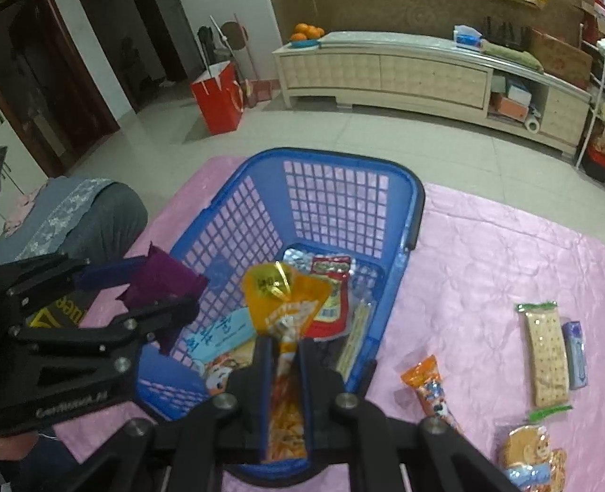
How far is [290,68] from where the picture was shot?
139.8cm

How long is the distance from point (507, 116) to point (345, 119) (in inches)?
35.32

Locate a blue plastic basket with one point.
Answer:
(406,196)

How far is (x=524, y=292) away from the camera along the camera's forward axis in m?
0.276

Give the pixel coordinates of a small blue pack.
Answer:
(576, 354)

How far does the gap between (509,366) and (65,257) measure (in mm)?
415

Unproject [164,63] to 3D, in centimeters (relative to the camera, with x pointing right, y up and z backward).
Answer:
(-158.8, 224.4, -267.2)

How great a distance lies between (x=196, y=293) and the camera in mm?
161

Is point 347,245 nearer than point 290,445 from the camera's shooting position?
No

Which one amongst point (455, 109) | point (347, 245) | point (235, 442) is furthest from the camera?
point (455, 109)

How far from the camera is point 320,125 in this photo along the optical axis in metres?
1.422

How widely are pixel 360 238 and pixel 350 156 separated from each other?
10.3 cm

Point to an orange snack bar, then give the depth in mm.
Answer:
[430, 387], 218 mm

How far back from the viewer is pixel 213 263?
0.276 meters

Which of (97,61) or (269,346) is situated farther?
(97,61)

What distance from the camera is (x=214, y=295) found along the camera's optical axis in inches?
11.15

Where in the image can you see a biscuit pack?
(533,461)

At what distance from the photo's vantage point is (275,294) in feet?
0.403

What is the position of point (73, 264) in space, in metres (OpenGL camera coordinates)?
(-0.146, -0.008, -0.143)

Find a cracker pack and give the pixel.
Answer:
(545,357)

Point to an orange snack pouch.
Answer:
(285, 305)

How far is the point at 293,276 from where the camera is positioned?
0.419ft

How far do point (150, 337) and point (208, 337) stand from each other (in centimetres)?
11.6
